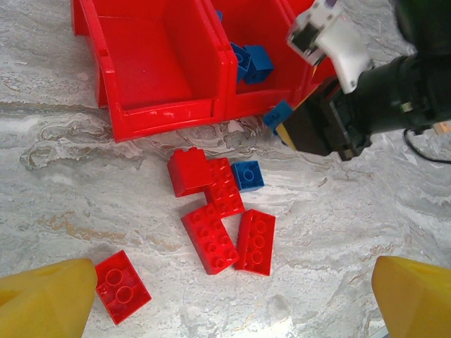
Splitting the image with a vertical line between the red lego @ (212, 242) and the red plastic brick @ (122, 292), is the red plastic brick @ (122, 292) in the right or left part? left
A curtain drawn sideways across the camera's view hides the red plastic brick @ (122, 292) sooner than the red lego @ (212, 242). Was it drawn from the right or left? left
